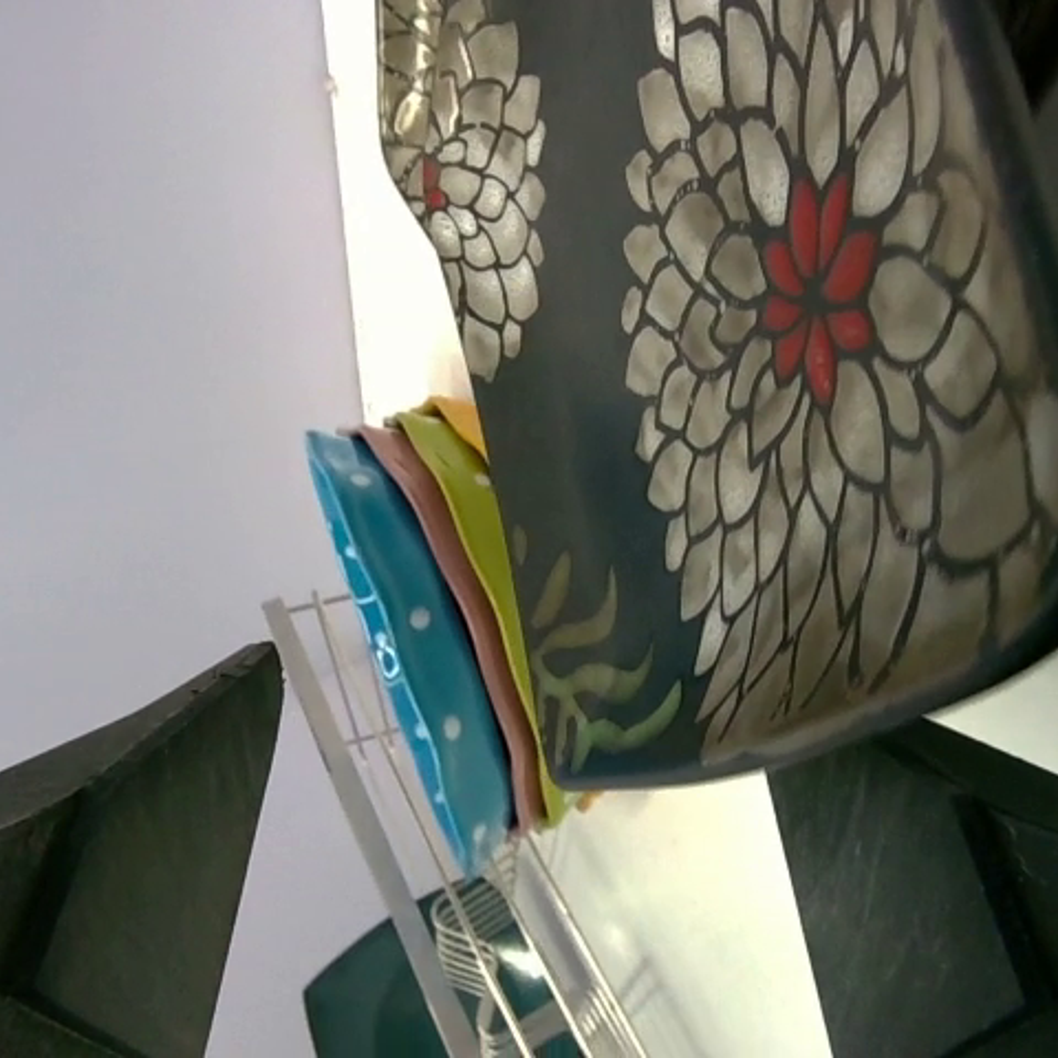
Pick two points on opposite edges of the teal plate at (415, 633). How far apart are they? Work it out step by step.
Actual size ≈ 16.9 cm
Endpoints: (340, 437), (497, 847)
Size in the image = √((497 - 340)² + (847 - 437)²) = 439 px
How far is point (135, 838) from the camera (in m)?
0.094
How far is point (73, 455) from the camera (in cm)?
53.8
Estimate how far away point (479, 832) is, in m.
0.319
